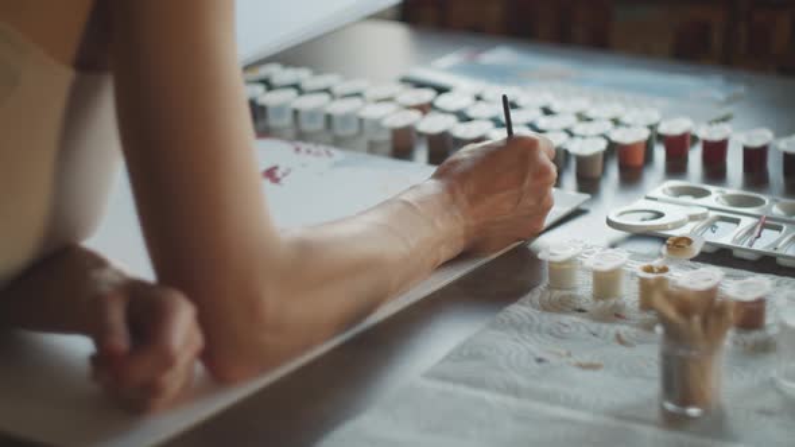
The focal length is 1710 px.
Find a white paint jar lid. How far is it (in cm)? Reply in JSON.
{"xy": [701, 279], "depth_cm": 110.7}
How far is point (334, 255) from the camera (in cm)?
108.0
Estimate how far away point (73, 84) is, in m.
1.056
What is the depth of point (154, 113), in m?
0.998
